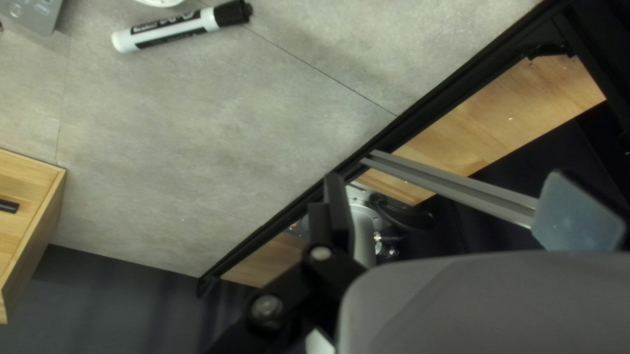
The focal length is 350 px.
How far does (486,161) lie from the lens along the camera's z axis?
17.30 inches

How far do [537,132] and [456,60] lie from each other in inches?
6.22

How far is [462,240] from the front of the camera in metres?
0.563

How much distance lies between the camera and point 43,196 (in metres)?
0.446

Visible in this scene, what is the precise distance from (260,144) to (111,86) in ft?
0.531

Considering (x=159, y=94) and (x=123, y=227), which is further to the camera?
(x=123, y=227)

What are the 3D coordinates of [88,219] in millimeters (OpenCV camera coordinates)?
(-383, 68, 603)

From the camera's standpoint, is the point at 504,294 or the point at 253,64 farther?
the point at 253,64

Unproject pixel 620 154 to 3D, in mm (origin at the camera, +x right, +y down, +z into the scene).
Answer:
(389, -32, 445)

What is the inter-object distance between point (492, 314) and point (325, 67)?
11.20 inches

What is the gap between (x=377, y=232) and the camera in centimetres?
55.6

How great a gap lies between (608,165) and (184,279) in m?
0.802

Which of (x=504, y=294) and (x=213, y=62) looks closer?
(x=504, y=294)

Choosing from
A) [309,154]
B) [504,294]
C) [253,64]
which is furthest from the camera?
[309,154]

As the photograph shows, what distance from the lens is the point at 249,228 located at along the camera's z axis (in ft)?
1.951

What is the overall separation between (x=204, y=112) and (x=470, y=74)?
0.855 ft

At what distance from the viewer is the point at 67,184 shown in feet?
1.669

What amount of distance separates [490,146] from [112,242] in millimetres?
665

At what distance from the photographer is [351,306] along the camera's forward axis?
7.4 cm

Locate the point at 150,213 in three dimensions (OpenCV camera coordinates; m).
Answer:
(-0.261, 0.055, 0.570)

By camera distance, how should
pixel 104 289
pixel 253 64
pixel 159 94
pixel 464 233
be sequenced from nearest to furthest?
1. pixel 253 64
2. pixel 159 94
3. pixel 464 233
4. pixel 104 289

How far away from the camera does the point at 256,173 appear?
18.31 inches

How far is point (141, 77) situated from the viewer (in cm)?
34.4
